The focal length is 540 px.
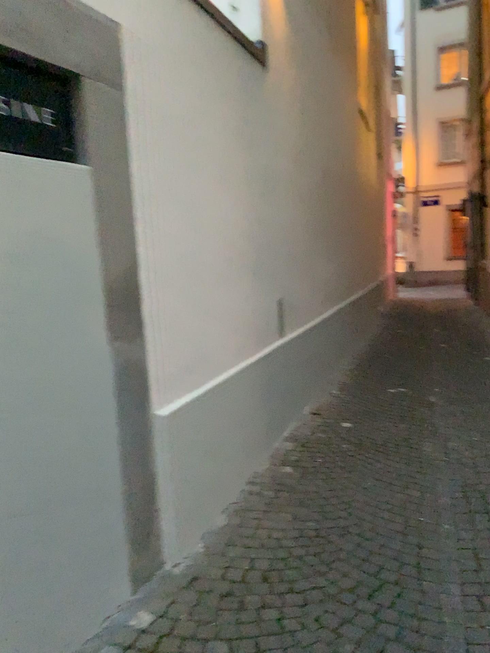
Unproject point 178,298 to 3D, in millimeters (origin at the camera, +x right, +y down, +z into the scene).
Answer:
(-297, -95, 2463)

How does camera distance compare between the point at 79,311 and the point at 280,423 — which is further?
the point at 280,423

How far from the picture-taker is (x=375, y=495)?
2.89 meters

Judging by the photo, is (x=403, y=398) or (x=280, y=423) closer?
(x=280, y=423)

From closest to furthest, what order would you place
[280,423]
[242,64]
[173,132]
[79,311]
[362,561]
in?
[79,311], [362,561], [173,132], [242,64], [280,423]

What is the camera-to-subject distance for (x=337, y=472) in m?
3.19

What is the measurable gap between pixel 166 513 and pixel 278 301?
213 cm

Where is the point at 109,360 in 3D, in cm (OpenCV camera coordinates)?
(-49, 15, 198)

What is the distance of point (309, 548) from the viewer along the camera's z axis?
2352 mm

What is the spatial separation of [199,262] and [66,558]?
1449 millimetres

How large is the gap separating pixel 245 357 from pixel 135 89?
1693mm

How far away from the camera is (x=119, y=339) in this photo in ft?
6.70

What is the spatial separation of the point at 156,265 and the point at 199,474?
40.5 inches

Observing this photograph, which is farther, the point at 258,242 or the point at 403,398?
the point at 403,398

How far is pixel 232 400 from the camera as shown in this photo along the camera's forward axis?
302cm

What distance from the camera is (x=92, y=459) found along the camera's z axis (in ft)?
6.18

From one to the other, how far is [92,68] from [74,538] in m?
1.60

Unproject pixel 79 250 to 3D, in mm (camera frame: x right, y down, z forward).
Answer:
(-554, -233, 1819)

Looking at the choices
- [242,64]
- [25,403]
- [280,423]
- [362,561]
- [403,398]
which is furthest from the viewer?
[403,398]

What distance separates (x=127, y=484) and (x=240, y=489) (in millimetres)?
1020

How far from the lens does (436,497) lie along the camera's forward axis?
287 cm

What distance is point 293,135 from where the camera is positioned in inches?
177

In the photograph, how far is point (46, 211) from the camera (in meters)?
1.67
